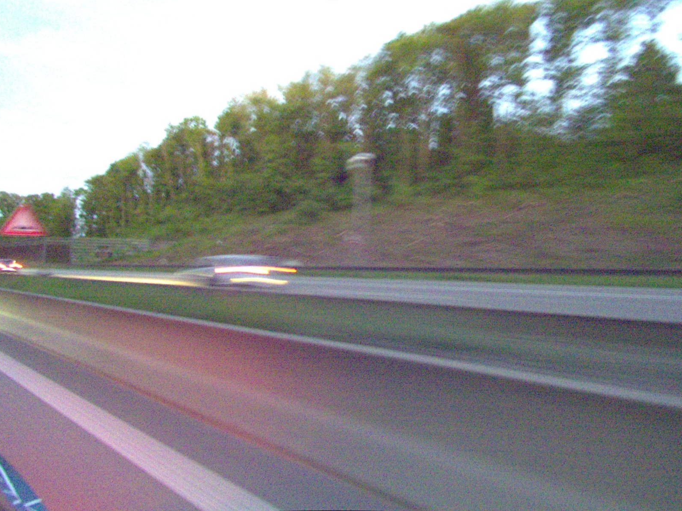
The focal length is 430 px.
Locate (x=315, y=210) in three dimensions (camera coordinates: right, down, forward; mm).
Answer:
(-3570, -5991, 58187)

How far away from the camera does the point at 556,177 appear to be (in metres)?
43.4

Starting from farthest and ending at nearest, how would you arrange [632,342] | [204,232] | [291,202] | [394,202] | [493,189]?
1. [204,232]
2. [291,202]
3. [394,202]
4. [493,189]
5. [632,342]

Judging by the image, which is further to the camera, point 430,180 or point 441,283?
point 430,180

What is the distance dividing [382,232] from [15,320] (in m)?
39.1

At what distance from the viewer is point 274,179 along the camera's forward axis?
68.7 meters

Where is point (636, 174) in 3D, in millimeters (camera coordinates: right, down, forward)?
(27916, -7436, 40606)

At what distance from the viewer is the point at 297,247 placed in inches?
1978

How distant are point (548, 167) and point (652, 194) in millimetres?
15458

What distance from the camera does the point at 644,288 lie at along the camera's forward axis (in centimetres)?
1628

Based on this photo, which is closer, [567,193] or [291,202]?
[567,193]

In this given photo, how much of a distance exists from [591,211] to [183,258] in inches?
1978

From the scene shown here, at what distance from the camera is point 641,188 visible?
3758cm

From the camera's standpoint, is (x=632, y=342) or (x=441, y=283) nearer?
(x=632, y=342)

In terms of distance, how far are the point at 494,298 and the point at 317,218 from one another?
4614 cm

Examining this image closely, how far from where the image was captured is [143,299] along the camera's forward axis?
7638 mm

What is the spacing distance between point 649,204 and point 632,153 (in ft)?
47.6

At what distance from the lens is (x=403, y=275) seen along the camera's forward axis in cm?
2535

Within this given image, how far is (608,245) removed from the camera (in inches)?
1167

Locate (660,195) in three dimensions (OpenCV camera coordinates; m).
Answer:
(26.28, -4.81, 35.35)

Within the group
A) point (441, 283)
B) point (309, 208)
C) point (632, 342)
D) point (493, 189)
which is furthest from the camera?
point (309, 208)

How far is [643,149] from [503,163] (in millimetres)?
13597

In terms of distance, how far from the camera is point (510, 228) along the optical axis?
36993 millimetres
